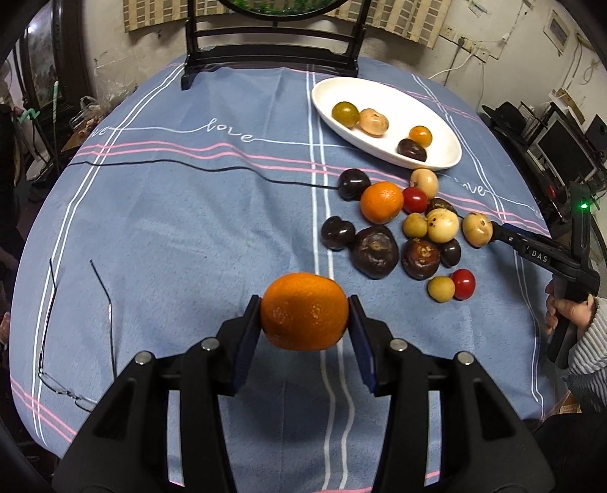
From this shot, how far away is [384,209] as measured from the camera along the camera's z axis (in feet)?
0.679

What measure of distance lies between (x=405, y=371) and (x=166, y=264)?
0.191 m

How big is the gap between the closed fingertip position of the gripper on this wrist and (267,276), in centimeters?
6.4

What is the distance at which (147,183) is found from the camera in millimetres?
211

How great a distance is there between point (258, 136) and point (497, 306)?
36.7 cm

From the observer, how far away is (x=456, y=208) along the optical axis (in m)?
0.267

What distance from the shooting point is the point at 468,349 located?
170 millimetres

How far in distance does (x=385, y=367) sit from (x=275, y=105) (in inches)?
13.95

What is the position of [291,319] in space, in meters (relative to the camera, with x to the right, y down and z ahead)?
(-0.005, 0.035, 0.099)

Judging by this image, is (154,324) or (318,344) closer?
(318,344)

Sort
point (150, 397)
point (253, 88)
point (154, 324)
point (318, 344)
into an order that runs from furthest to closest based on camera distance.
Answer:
point (253, 88), point (154, 324), point (318, 344), point (150, 397)

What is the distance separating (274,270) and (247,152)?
0.150 metres

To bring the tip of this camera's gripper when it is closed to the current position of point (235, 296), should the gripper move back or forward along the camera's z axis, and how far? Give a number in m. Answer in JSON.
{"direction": "forward", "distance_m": 0.044}

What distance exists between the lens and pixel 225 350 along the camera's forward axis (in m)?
0.075

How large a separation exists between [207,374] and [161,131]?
0.322 meters

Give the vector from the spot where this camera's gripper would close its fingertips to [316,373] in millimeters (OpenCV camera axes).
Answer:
(10, 63, 20)

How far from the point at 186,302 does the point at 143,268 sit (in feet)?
0.178

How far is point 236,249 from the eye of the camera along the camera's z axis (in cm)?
19.5

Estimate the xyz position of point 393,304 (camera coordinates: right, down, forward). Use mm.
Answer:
(81, 57, 190)

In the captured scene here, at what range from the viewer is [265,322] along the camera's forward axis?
0.345 feet

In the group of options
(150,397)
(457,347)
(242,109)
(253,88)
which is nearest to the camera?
(150,397)

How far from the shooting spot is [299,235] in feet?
0.699

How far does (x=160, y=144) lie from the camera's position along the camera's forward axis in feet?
0.788

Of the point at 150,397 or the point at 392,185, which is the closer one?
the point at 150,397

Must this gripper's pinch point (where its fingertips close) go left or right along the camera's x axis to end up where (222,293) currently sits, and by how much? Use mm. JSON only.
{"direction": "left", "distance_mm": 63}

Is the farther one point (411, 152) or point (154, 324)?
point (411, 152)

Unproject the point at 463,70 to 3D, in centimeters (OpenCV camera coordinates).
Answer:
(86.1, -91.2, 76.6)
